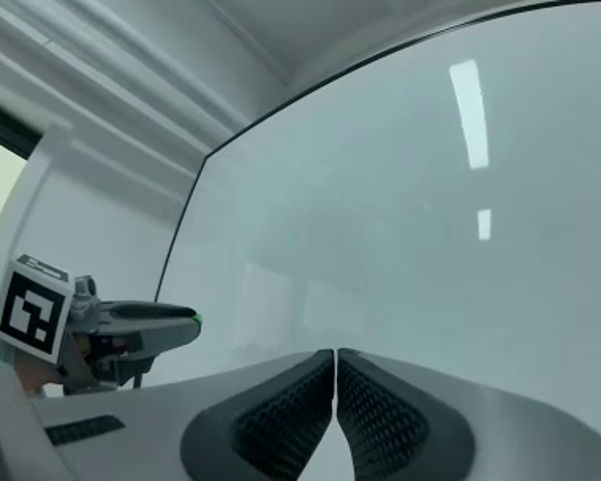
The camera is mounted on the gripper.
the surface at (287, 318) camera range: 31 centimeters.
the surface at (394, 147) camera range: 29 centimeters.
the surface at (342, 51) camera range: 160 centimeters.
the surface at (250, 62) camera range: 172 centimeters.
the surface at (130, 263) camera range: 113 centimeters.
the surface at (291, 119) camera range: 53 centimeters.
